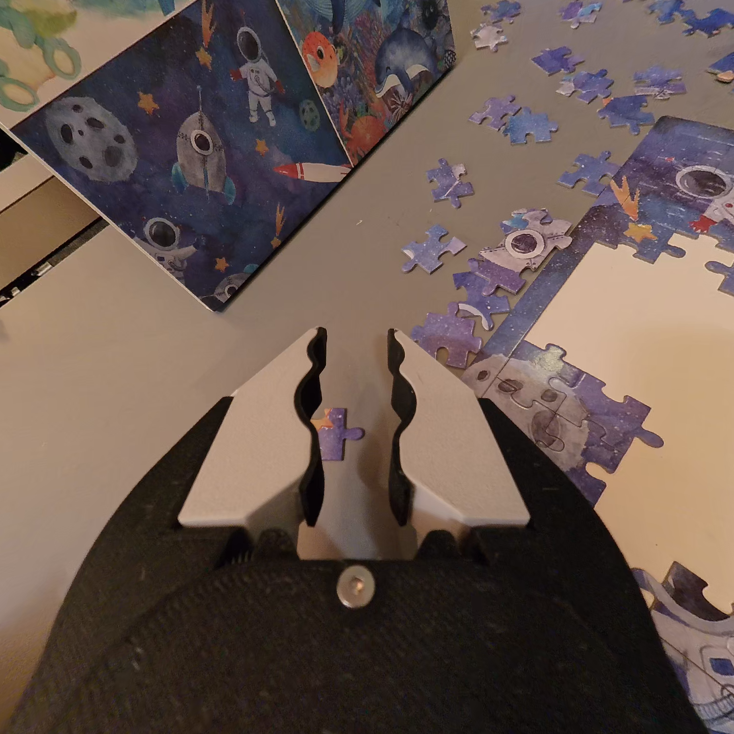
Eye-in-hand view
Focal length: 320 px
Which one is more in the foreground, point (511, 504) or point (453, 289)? point (511, 504)
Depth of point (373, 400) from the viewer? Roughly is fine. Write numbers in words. seventeen centimetres
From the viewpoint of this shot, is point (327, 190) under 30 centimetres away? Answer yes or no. yes
